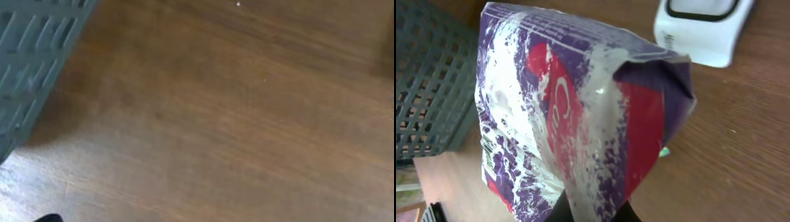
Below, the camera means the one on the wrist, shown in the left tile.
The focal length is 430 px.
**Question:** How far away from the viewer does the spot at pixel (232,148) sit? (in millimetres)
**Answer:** 390 mm.

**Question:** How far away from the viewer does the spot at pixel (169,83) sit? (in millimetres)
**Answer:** 395 mm.

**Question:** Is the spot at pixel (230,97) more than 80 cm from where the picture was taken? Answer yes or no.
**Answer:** No.

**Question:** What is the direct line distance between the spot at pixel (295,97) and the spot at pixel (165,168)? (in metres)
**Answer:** 0.13 m.

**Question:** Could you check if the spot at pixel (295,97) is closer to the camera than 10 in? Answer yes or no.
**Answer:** No.

